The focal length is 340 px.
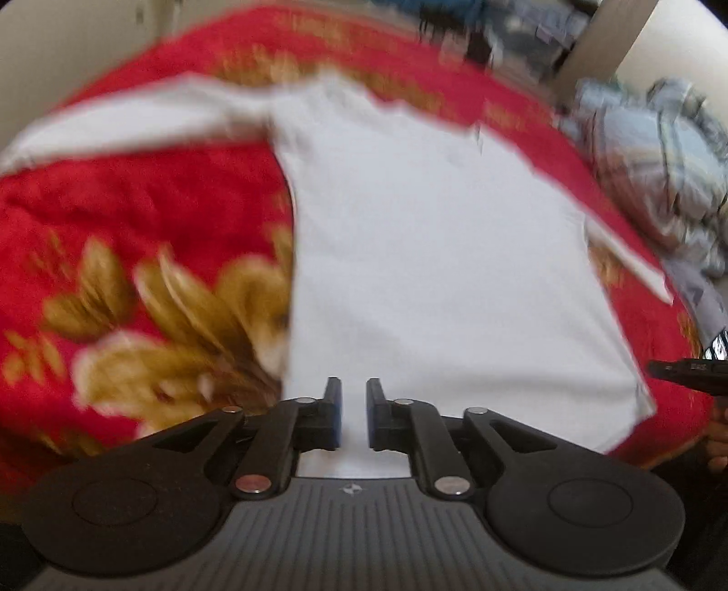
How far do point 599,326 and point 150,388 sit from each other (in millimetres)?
471

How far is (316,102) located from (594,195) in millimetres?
849

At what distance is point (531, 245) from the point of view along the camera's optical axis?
379 mm

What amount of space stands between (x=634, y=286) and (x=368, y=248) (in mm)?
584

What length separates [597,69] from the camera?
1.367m

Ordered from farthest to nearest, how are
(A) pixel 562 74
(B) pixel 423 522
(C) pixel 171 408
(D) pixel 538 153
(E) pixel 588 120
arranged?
(A) pixel 562 74 → (E) pixel 588 120 → (D) pixel 538 153 → (C) pixel 171 408 → (B) pixel 423 522

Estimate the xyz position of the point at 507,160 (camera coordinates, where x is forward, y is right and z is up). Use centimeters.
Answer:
(51.9, 27.0, 25.3)

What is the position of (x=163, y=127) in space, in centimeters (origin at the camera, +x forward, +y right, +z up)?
(27.7, -19.9, 18.3)

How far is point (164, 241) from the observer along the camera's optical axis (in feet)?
0.725

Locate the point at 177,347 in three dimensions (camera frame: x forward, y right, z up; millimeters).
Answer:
(188, -110, -27)

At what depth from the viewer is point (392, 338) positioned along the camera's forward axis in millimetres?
241

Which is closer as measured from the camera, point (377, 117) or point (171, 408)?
point (171, 408)

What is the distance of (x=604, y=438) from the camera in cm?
25.7

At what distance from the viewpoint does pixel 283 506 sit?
0.054 meters

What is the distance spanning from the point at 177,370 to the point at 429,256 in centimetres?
22.5

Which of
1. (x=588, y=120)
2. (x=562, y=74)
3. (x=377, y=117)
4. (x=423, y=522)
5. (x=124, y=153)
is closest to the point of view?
(x=423, y=522)

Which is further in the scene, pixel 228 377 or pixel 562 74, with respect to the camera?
pixel 562 74

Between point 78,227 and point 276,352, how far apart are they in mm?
191

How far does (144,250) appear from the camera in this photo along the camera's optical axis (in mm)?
212

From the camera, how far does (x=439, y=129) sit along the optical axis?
50.9 centimetres

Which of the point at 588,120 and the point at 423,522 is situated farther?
the point at 588,120

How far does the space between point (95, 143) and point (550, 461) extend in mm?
406

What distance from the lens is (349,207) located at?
295 mm
